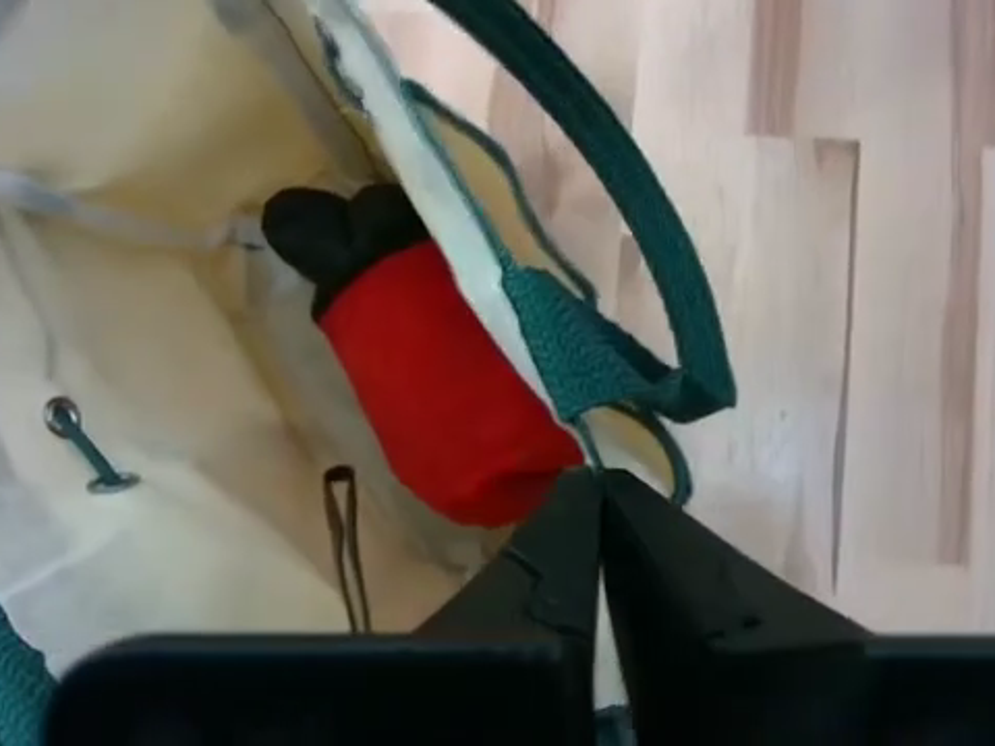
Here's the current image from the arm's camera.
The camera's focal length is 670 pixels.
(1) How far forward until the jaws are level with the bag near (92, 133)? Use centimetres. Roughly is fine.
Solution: 9 cm.
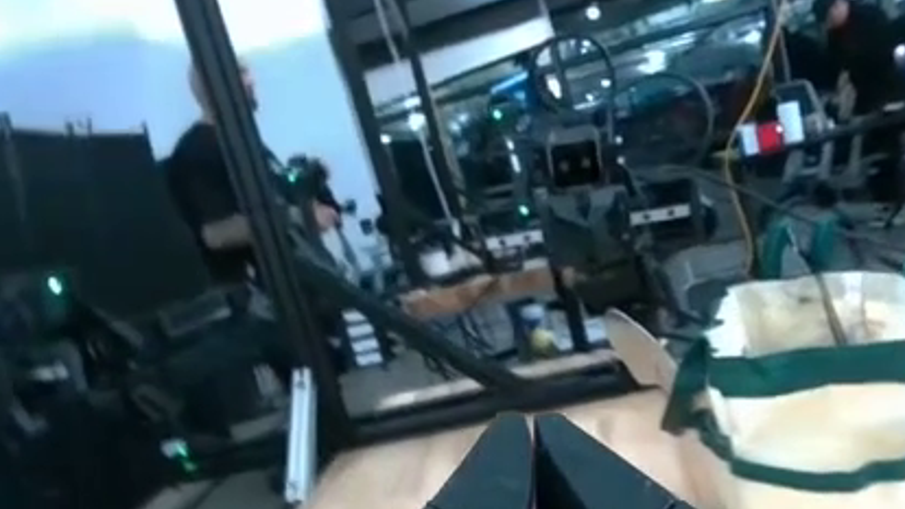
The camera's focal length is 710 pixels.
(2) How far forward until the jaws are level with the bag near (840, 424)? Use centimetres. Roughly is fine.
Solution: 19 cm.
